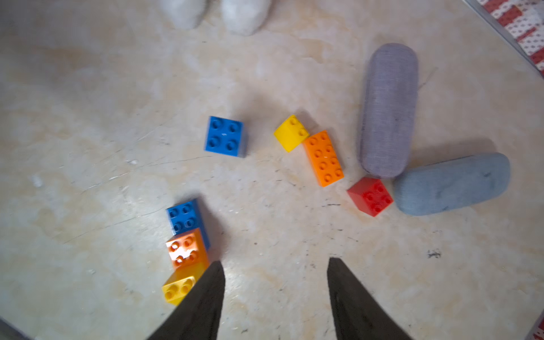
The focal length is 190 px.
What's the actual width across the yellow brick at x=291, y=133 in cm? Answer: From the image, the width of the yellow brick at x=291, y=133 is estimated at 3.5 cm.
Let me know the depth of the red brick at x=370, y=196. In cm, please. Answer: Relative to the camera, the red brick at x=370, y=196 sits at a depth of 23.5 cm.
Let me know the depth of the orange brick at x=323, y=157. In cm, please. Answer: The estimated depth of the orange brick at x=323, y=157 from the camera is 25.0 cm.
